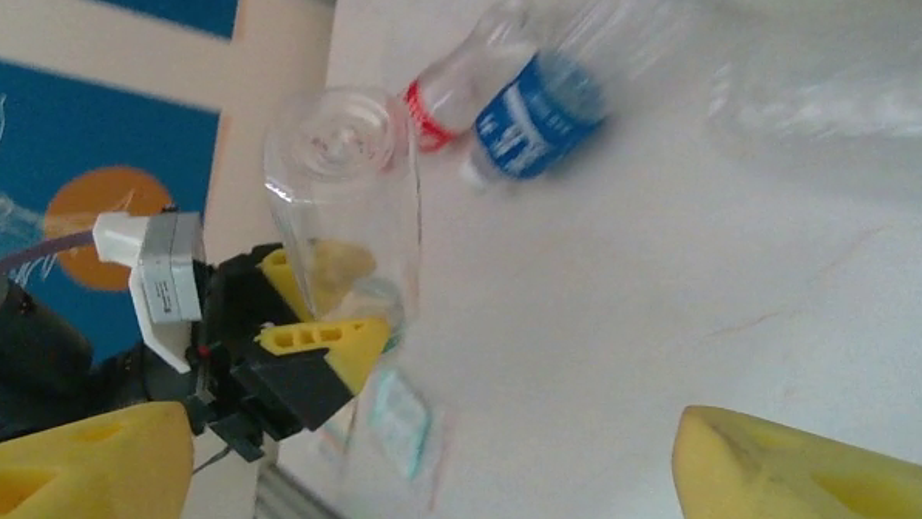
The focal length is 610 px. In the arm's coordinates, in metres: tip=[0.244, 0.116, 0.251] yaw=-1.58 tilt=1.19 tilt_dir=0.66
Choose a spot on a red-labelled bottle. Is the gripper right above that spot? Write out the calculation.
Red-labelled bottle: pixel (440, 107)
Spot straight below the gripper: right of the image
Offset right in the image ≈ -0.279 m
Offset up in the image ≈ 0.253 m
Image right, in the arm's axes = (cos(yaw), sin(yaw)) = (cos(-1.58), sin(-1.58)) = (-0.009, -1.000)
Image up, in the arm's axes = (-sin(yaw), cos(yaw)) = (1.000, -0.009)
Move = offset right × image right + offset up × image up = -0.279 × (-0.009, -1.000) + 0.253 × (1.000, -0.009) = (0.256, 0.277) m
Target = tip + move = (0.244, 0.116) + (0.256, 0.277) = (0.500, 0.393) m
Length of the move = √(0.256² + 0.277²) = 0.377 m
Lined up (within 0.02 m)? 0.377 ≥ 0.02, so no
